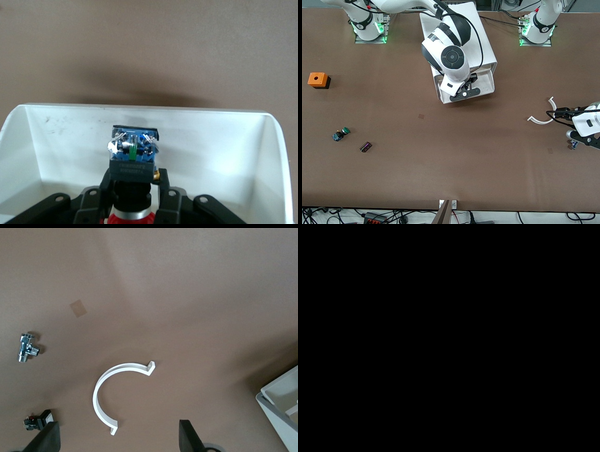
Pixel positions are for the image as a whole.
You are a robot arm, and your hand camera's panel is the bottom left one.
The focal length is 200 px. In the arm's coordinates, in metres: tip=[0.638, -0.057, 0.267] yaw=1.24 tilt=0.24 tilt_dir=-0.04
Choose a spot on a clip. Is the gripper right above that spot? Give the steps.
Clip: at (96, 399)
Spot straight below the gripper: (118, 337)
Offset right in the image ≈ -0.056 m
Offset up in the image ≈ -0.141 m
Image right, in the arm's axes = (cos(yaw), sin(yaw)) = (cos(1.24), sin(1.24)) = (0.325, 0.946)
Image up, in the arm's axes = (-sin(yaw), cos(yaw)) = (-0.946, 0.325)
Move = offset right × image right + offset up × image up = -0.056 × (0.325, 0.946) + (-0.141) × (-0.946, 0.325) = (0.115, -0.099) m
Goal = tip + move = (0.638, -0.057) + (0.115, -0.099) = (0.753, -0.156) m
Distance to move = √(0.115² + (-0.099)²) = 0.152 m
Lined up (within 0.02 m)? 0.152 ≥ 0.02, so no
